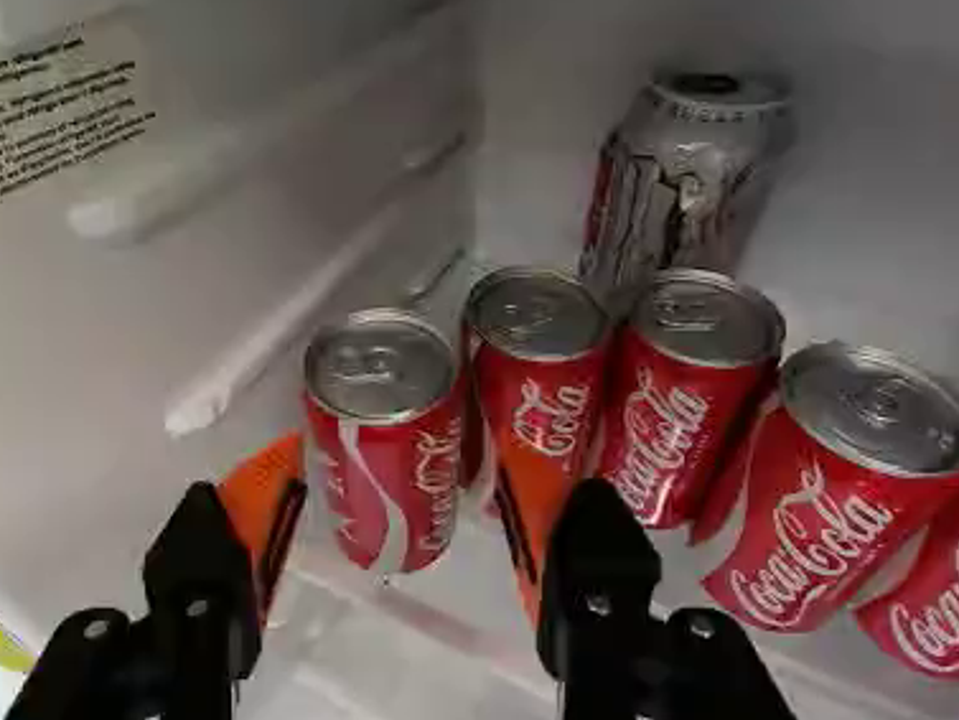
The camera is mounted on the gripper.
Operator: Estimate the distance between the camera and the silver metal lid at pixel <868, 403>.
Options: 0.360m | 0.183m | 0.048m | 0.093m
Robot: 0.183m
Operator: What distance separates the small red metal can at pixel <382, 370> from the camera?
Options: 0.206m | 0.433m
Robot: 0.206m
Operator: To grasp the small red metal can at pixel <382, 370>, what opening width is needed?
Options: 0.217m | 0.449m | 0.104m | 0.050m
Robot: 0.050m
